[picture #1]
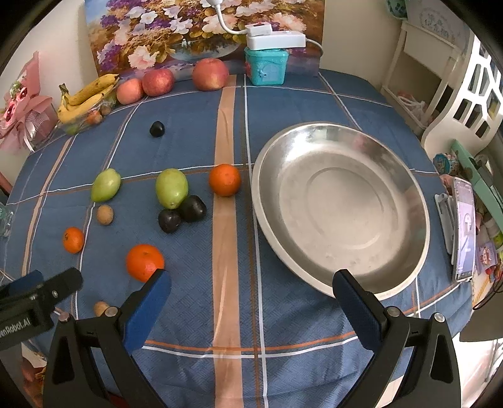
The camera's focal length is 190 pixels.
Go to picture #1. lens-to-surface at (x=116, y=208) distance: 21.7 centimetres
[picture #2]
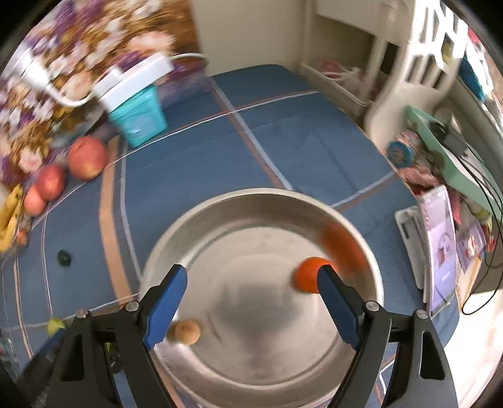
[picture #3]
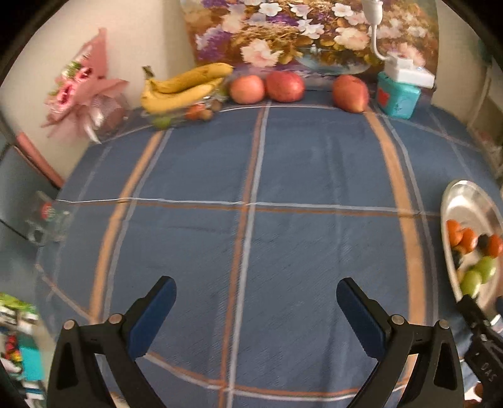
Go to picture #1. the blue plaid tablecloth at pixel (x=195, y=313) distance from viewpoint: 16.4 centimetres
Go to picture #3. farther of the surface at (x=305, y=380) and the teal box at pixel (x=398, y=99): The teal box at pixel (x=398, y=99)
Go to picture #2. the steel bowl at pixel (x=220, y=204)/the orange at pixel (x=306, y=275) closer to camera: The orange
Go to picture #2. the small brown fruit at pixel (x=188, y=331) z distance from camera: 15.2 centimetres
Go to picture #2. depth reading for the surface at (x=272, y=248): 20.2 centimetres
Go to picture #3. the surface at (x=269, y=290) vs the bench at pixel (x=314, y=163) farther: The bench at pixel (x=314, y=163)
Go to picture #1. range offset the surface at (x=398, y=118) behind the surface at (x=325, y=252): 12.9 centimetres
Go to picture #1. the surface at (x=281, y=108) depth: 29.6 centimetres
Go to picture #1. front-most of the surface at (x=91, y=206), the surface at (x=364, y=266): The surface at (x=364, y=266)
